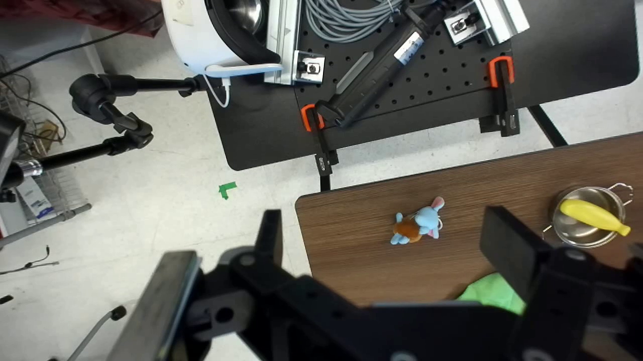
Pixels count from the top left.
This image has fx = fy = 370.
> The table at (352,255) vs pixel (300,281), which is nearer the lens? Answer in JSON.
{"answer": "pixel (300,281)"}
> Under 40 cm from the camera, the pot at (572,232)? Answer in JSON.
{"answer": false}
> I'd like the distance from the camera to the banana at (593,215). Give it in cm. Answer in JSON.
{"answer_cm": 57}
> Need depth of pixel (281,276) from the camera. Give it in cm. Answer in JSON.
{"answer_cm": 10}
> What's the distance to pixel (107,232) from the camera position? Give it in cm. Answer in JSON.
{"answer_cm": 161}
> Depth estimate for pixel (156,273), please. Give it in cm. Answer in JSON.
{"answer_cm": 10}
